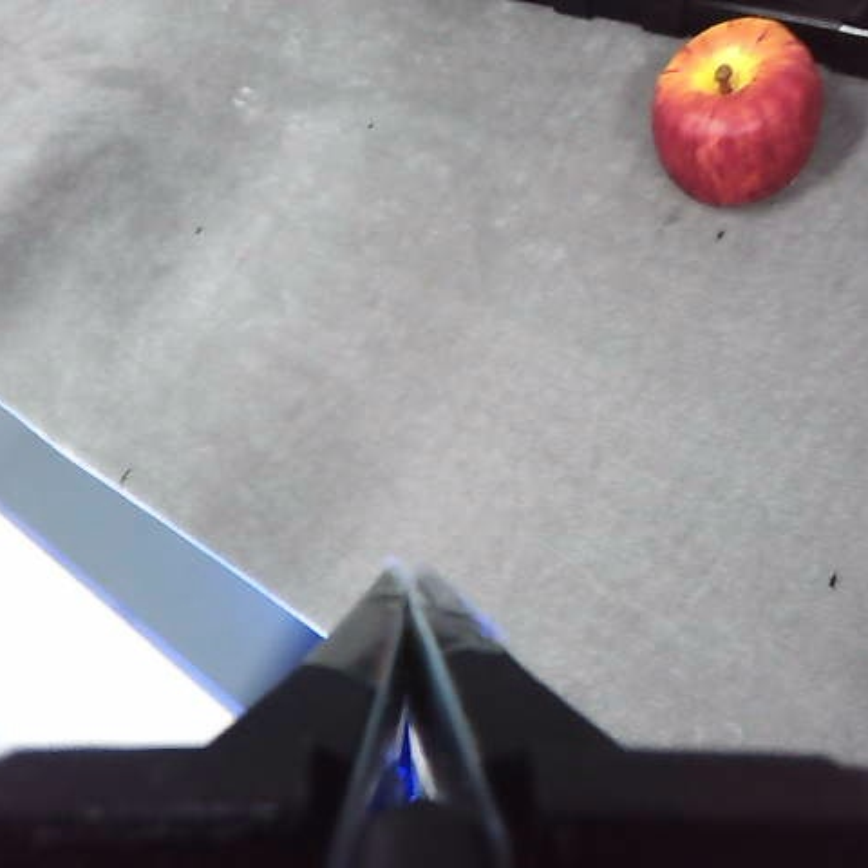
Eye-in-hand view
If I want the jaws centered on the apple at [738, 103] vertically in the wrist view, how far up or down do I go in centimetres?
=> up: 7.6 cm
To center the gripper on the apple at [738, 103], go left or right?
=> right
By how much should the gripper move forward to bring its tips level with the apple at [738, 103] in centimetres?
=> 24.6 cm
